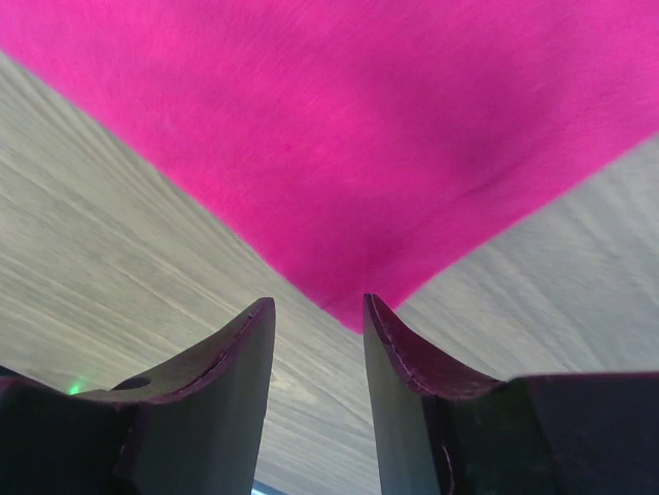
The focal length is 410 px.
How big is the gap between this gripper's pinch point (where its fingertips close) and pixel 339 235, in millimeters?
27

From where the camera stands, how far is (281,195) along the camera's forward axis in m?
0.146

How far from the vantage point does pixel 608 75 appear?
4.39 inches

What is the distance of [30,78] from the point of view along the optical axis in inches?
4.97

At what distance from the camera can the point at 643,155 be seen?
125 millimetres

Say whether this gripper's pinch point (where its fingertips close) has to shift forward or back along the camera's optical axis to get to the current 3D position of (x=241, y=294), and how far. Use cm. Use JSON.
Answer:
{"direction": "forward", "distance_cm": 3.1}

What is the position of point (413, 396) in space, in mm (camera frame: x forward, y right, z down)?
(57, 12, 21)

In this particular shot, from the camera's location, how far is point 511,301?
0.168 meters

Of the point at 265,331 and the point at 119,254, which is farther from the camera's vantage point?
the point at 119,254

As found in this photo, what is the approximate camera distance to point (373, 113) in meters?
0.124

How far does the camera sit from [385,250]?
0.157 meters

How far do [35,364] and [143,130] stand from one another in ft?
0.597

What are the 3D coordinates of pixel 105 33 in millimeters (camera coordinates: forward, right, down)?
(115, -65, -62)

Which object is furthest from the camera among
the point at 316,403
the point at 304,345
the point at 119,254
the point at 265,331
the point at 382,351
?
the point at 316,403

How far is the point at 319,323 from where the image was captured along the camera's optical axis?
0.613ft

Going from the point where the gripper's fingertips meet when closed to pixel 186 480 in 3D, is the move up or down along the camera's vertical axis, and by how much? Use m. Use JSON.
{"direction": "down", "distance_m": 0.018}

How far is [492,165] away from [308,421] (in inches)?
7.18

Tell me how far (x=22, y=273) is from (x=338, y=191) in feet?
0.504

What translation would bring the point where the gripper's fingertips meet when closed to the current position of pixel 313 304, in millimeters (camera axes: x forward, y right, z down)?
(31, -3, 5)

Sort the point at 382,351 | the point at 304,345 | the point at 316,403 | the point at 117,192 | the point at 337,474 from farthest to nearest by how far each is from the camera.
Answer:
the point at 337,474
the point at 316,403
the point at 304,345
the point at 117,192
the point at 382,351

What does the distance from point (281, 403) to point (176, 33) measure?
19.1cm

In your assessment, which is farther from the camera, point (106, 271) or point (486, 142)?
point (106, 271)

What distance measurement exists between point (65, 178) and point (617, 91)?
184 millimetres

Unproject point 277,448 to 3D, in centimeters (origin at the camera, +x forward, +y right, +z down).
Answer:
(26.8, -3.6, 13.1)

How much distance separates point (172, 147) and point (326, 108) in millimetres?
54

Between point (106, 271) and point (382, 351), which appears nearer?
point (382, 351)

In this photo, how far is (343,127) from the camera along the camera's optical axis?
128 millimetres
